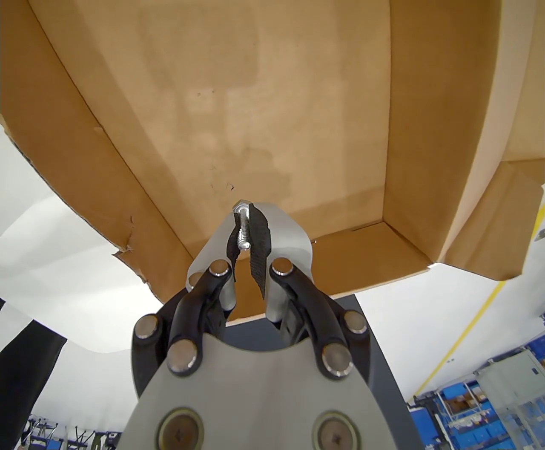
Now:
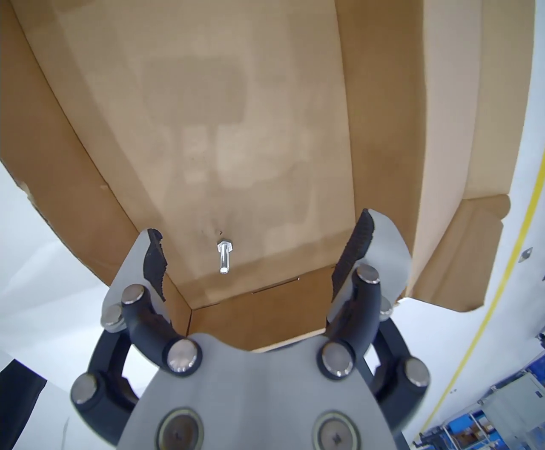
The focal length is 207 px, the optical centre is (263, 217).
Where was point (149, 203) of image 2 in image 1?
[151, 149]
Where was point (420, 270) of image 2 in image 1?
[455, 234]
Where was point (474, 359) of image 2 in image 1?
[474, 332]
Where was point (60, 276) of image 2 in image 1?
[63, 232]
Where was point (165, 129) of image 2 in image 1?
[164, 54]
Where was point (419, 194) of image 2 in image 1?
[478, 136]
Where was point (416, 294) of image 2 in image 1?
[449, 259]
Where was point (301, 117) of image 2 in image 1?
[331, 39]
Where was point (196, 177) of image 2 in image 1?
[203, 117]
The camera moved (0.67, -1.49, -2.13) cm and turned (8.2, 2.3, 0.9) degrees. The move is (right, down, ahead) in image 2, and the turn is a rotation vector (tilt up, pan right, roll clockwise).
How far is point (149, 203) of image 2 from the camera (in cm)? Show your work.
In image 1: (151, 149)
Lens distortion: small
Corrected for the turn = (151, 149) rotated by (-8.2, -2.3, -0.9) degrees = (143, 181)
Parallax in y = 181 − 203 = -22 px
Pixels from centre = 181 − 217 = -36 px
Depth = (focal length × move down − pixels from centre × move ahead) / parallax = (207 × (-1.49) − (-36) × (-2.13)) / (-22) = (-308.43 − 76.68) / (-22) = -385.11 / (-22) = 17.5 cm
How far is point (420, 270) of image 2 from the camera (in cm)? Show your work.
In image 1: (455, 234)
Lens distortion: too large to triangulate
Depth by eye ≈ 18.3 cm
